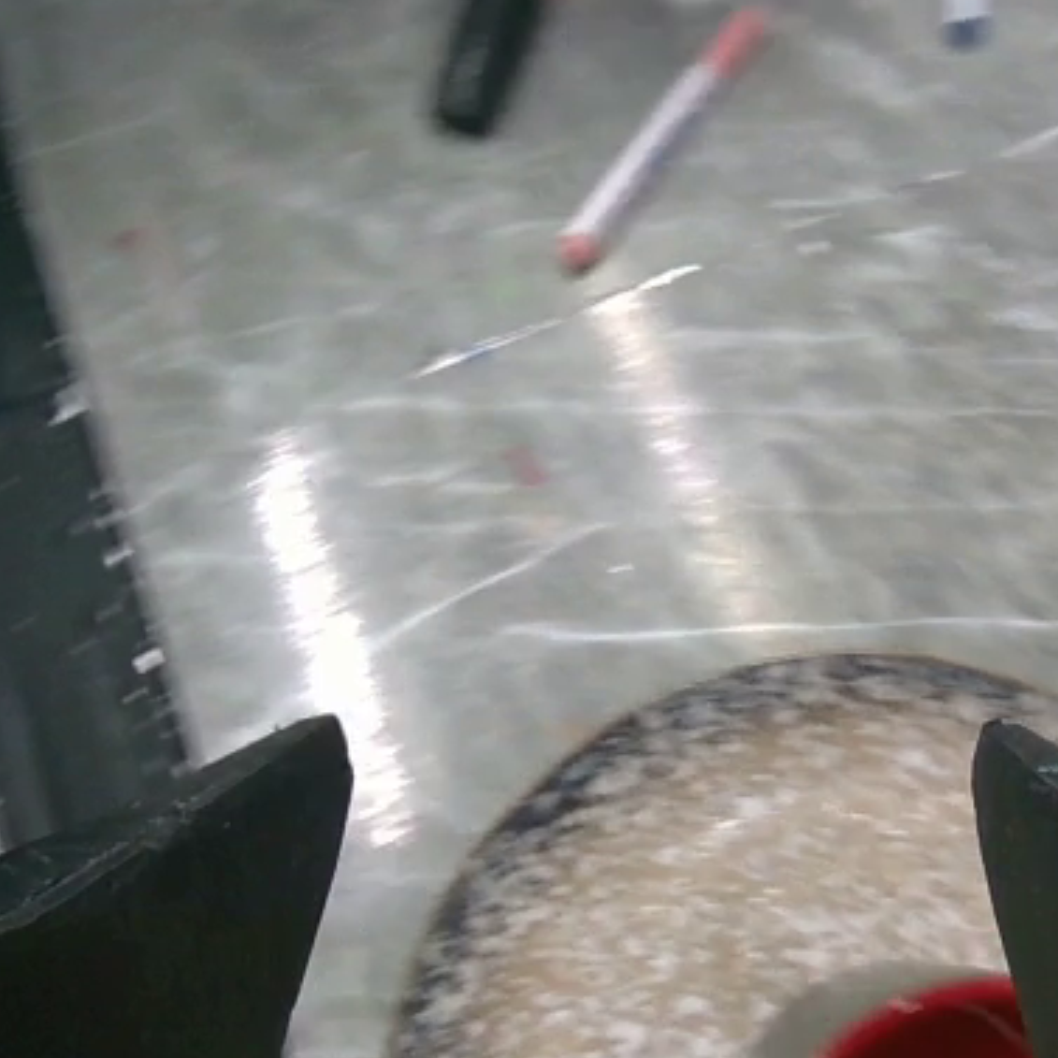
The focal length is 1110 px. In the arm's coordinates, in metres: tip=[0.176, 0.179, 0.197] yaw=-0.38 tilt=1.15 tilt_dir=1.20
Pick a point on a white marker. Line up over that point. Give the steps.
White marker: at (582, 245)
Where the gripper would land: (703, 840)
Offset right in the image ≈ -0.043 m
Offset up in the image ≈ 0.205 m
Image right, in the arm's axes = (cos(yaw), sin(yaw)) = (cos(-0.38), sin(-0.38)) = (0.929, -0.371)
Image up, in the arm's axes = (-sin(yaw), cos(yaw)) = (0.371, 0.929)
Move = offset right × image right + offset up × image up = -0.043 × (0.929, -0.371) + 0.205 × (0.371, 0.929) = (0.036, 0.206) m
Target = tip + move = (0.176, 0.179) + (0.036, 0.206) = (0.212, 0.385) m
Length of the move = √(0.036² + 0.206²) = 0.209 m
Lined up before moving (within 0.02 m)? 0.209 ≥ 0.02, so no
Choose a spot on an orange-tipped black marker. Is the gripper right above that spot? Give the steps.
Orange-tipped black marker: at (489, 68)
Where the gripper would land: (703, 840)
Offset right in the image ≈ -0.077 m
Offset up in the image ≈ 0.272 m
Image right, in the arm's axes = (cos(yaw), sin(yaw)) = (cos(-0.38), sin(-0.38)) = (0.929, -0.371)
Image up, in the arm's axes = (-sin(yaw), cos(yaw)) = (0.371, 0.929)
Move = offset right × image right + offset up × image up = -0.077 × (0.929, -0.371) + 0.272 × (0.371, 0.929) = (0.029, 0.281) m
Target = tip + move = (0.176, 0.179) + (0.029, 0.281) = (0.205, 0.460) m
Length of the move = √(0.029² + 0.281²) = 0.282 m
Lined up (within 0.02 m)? 0.282 ≥ 0.02, so no
